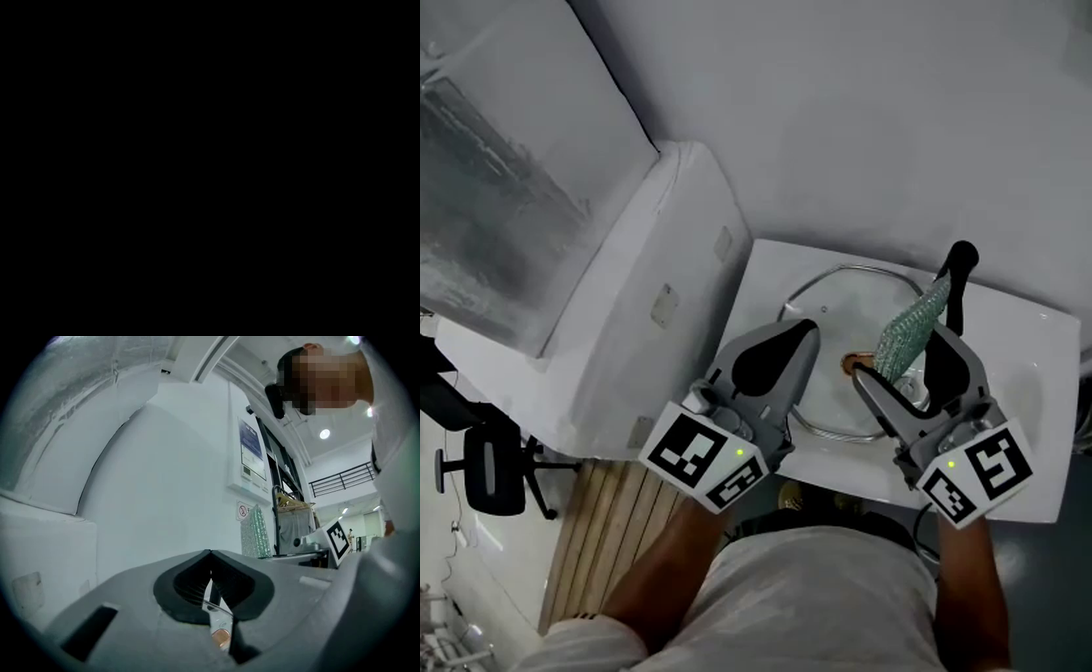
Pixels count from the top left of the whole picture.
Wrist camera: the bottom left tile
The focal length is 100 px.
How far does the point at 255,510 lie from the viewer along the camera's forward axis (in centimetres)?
14.8

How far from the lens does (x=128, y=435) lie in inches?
11.95

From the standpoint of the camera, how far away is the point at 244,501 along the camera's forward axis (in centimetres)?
59.4

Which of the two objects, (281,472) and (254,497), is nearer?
(254,497)

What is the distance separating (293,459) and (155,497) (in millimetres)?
5772

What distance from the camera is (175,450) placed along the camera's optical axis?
1.358 ft

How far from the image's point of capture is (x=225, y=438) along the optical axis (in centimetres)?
64.2

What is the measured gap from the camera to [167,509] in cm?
34.7

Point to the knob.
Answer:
(222,637)

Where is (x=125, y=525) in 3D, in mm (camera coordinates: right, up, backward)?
(-271, -76, -259)

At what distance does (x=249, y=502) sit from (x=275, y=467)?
5.894 feet

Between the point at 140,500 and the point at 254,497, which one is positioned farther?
the point at 254,497

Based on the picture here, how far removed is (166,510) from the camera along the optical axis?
0.344 meters

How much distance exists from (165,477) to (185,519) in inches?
7.19

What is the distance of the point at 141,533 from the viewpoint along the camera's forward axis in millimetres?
282

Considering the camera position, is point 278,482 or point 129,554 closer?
point 129,554

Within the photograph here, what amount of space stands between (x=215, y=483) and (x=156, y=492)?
281mm

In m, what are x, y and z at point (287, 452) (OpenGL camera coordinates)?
(3.526, 2.271, -3.532)
